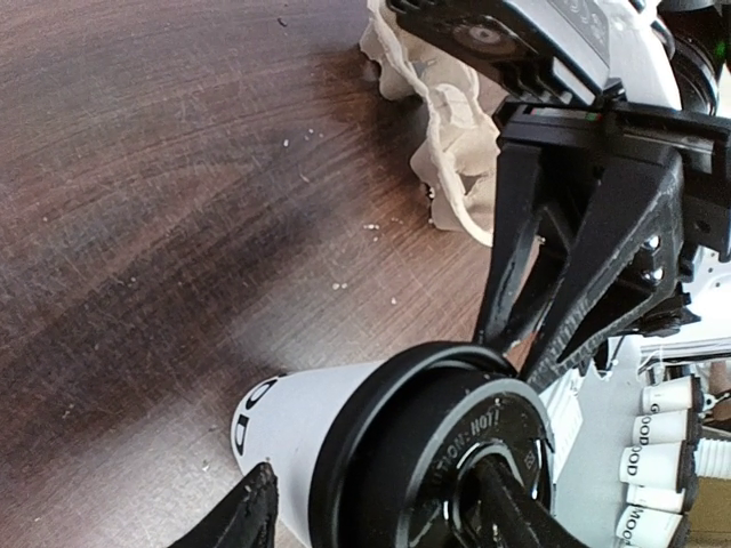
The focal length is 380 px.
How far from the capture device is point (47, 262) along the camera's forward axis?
0.13 m

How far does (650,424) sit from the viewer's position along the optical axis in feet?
1.77

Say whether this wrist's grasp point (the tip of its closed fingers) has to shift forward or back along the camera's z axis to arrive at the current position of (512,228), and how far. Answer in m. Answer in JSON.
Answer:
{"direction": "forward", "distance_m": 0.032}

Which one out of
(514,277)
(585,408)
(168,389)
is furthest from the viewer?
(585,408)

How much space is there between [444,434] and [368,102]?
25.0 centimetres

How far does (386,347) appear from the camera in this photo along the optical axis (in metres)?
0.24

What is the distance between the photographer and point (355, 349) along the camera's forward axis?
0.733 feet

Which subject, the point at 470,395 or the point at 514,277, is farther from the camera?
the point at 514,277

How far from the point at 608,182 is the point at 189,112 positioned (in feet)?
0.65

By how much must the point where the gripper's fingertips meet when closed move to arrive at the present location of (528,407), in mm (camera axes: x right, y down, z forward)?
(42, -18, 7)

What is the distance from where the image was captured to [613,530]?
48.0 cm

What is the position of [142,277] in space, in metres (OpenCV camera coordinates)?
(-0.107, -0.003, 0.154)

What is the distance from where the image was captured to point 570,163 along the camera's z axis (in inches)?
4.63

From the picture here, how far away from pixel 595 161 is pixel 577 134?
0.01 m

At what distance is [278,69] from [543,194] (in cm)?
18.7

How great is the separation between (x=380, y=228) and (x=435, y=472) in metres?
0.19

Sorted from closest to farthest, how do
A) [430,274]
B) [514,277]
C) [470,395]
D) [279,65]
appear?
[470,395], [514,277], [279,65], [430,274]

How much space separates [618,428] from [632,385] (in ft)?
0.36

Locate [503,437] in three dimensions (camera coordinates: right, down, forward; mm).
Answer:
(34, 41, 94)

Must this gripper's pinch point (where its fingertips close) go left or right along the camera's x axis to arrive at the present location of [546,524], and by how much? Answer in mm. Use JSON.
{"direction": "right", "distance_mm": 33}

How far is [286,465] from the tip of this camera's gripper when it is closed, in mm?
30

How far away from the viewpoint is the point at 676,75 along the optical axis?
0.10 metres

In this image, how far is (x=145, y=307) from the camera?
6.05 inches

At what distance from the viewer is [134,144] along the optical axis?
157 mm

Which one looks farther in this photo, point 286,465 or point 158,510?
point 158,510

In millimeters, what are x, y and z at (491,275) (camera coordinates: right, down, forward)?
(40, -3, 129)

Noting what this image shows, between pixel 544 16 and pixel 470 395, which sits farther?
pixel 470 395
